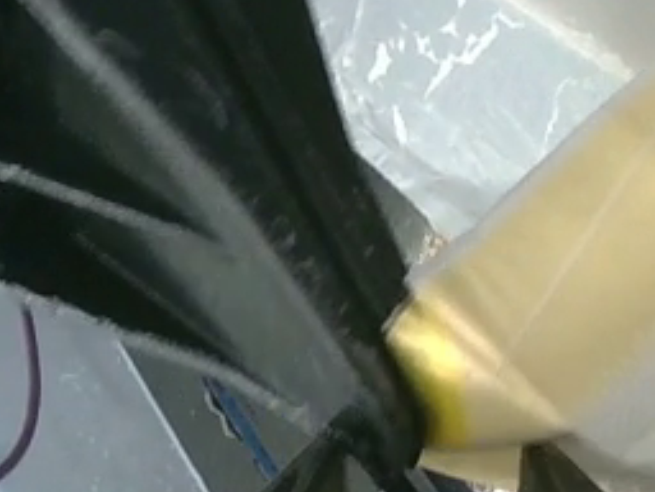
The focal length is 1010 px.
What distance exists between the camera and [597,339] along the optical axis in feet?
0.393

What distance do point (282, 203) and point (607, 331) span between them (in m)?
0.043

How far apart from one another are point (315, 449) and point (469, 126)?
0.172 m

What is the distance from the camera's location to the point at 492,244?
12.3 centimetres

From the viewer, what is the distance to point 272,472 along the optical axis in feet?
1.392

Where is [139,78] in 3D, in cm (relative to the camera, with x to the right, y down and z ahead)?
(-2.1, -1.9, 11.9)

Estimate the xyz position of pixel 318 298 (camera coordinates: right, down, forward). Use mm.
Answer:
(-1, 7, 125)

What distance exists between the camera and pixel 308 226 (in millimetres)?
126

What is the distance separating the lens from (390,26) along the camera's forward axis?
1.006 feet

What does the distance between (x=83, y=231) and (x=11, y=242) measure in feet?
0.036

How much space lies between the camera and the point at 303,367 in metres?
0.133

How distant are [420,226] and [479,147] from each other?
38 mm

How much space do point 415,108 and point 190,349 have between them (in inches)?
6.87

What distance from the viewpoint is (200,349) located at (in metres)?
0.146

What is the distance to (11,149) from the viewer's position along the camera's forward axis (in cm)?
14.3

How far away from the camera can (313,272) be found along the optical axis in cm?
12.5

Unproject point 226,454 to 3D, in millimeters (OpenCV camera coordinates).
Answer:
(-45, 95, 455)
